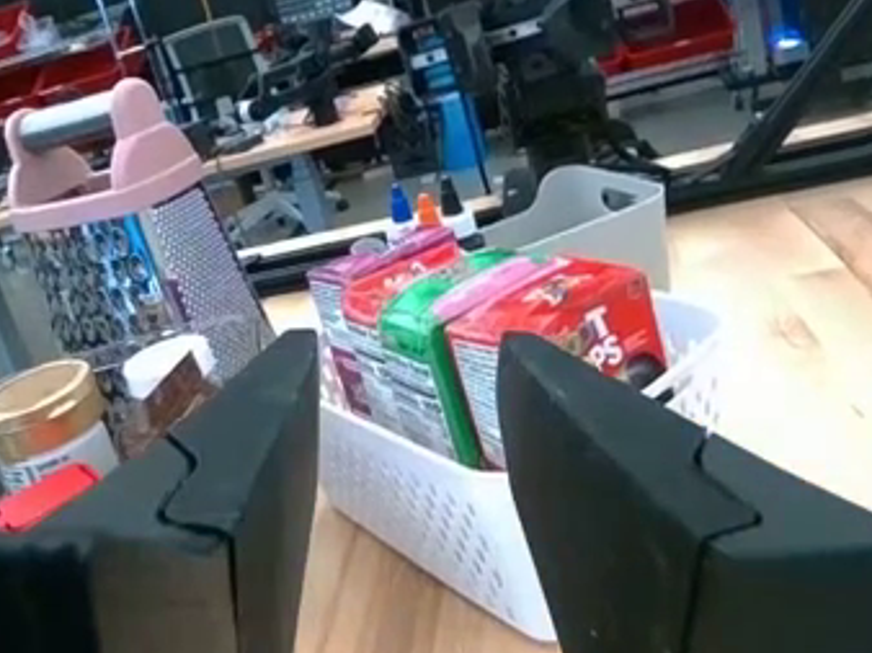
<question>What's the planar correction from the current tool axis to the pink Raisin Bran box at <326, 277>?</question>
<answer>Left: 0.7 inches; down: 4.4 inches.</answer>
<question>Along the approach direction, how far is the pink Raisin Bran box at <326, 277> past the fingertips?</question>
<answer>Around 11.6 inches.</answer>
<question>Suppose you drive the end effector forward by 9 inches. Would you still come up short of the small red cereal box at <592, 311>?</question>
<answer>No.</answer>
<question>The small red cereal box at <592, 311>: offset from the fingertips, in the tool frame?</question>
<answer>Right: 3.3 inches; down: 3.2 inches; forward: 7.4 inches.</answer>
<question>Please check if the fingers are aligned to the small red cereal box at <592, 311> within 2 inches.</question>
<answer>No.</answer>
